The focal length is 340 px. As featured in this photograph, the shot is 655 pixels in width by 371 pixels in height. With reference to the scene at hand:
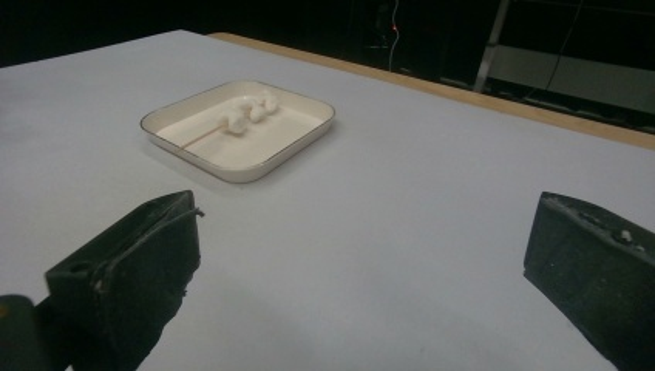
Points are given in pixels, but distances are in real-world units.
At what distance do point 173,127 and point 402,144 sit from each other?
23.3 centimetres

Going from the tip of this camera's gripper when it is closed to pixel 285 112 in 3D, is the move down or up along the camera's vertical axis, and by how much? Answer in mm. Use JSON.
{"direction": "up", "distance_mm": 89}

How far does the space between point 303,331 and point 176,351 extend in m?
0.064

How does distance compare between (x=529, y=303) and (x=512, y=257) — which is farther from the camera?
(x=512, y=257)

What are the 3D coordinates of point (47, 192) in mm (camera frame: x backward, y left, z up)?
(-260, 218, -6)

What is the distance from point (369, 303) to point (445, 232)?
3.24 inches

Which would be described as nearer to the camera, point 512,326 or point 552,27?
point 512,326

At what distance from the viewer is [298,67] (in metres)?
0.505

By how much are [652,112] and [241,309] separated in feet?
5.945

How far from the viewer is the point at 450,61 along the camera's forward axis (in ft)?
5.543

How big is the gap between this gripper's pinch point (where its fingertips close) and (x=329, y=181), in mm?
170

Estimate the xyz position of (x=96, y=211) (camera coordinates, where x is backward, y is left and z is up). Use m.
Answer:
(-0.245, 0.169, -0.019)

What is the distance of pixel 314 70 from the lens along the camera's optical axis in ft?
1.623

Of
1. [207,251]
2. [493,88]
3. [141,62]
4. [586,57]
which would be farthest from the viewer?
[493,88]

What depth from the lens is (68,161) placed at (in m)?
0.294

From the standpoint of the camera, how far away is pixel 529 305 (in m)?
0.193

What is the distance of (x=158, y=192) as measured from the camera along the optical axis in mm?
263

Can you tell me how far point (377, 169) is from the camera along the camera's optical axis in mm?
297

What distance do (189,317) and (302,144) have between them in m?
0.173

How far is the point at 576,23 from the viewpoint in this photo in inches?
52.73

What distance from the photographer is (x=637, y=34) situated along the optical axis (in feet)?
4.139

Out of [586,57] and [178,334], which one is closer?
[178,334]

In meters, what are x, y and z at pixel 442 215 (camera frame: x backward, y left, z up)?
(-0.252, -0.087, -0.023)

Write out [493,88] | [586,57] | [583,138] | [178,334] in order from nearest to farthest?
[178,334] < [583,138] < [586,57] < [493,88]

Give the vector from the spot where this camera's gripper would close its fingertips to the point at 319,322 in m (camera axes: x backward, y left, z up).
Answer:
(-0.069, 0.013, -0.068)

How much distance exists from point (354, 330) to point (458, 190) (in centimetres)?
15.3

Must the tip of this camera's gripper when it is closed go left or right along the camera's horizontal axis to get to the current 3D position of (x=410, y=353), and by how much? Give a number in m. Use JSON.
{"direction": "right", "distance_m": 0.033}
